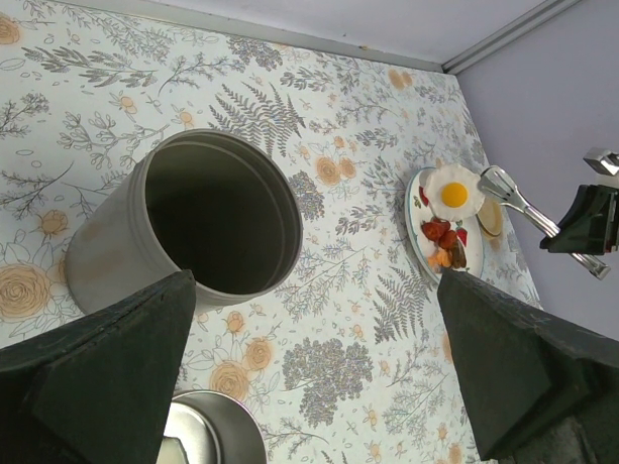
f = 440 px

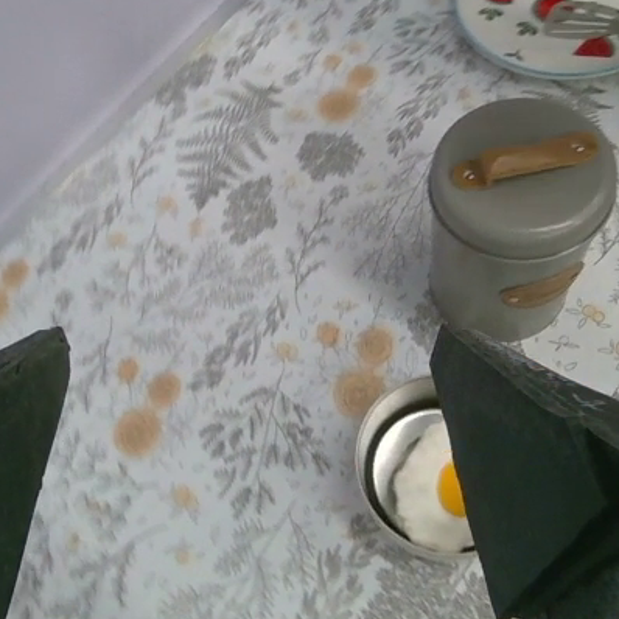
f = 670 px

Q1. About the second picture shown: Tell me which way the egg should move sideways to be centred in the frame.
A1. Left

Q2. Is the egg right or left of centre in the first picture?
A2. Right

